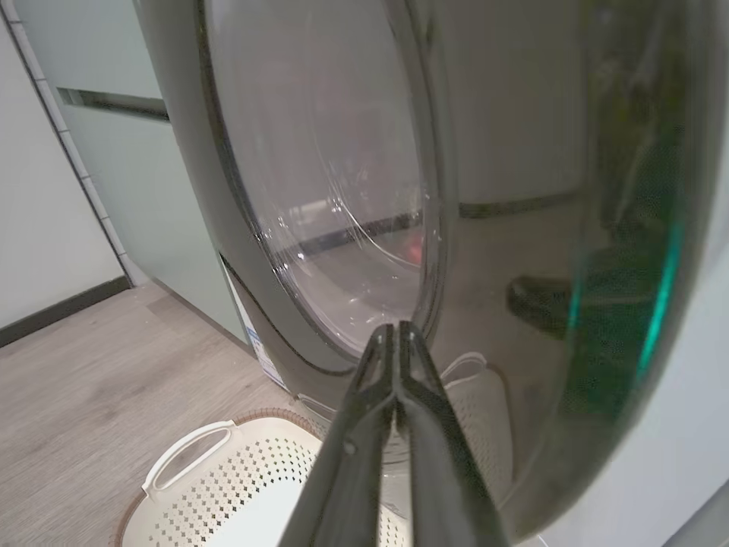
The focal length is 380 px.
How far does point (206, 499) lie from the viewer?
1.595ft

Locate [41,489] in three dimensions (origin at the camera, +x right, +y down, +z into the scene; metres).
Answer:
(-0.523, 0.349, 0.608)

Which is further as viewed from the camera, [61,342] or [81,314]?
[81,314]

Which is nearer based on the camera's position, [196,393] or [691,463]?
[691,463]

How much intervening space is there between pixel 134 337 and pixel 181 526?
1.943 feet

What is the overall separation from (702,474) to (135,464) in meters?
0.751

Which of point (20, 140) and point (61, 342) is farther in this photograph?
point (61, 342)

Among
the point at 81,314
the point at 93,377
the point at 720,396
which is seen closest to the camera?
the point at 720,396

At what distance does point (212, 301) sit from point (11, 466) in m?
0.438

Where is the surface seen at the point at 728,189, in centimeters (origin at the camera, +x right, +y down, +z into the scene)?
(15.9, -3.7, 14.6)

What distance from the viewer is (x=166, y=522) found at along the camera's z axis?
440 mm

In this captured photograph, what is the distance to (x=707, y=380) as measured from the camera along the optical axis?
18.1 cm

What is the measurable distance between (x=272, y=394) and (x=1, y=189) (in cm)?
75.8

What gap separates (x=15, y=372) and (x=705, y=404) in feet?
3.898

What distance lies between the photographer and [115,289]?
1.106m

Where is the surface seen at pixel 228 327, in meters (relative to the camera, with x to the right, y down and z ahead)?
(-0.253, 0.102, 0.716)

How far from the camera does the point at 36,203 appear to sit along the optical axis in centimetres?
89.5

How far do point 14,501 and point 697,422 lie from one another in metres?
0.892

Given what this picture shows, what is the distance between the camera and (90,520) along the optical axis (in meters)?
0.552

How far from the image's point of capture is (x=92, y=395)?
0.777m

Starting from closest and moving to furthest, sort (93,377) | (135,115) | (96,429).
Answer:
(135,115), (96,429), (93,377)

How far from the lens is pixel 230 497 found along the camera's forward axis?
51.1 centimetres

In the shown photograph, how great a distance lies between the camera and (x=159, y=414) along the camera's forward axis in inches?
28.25
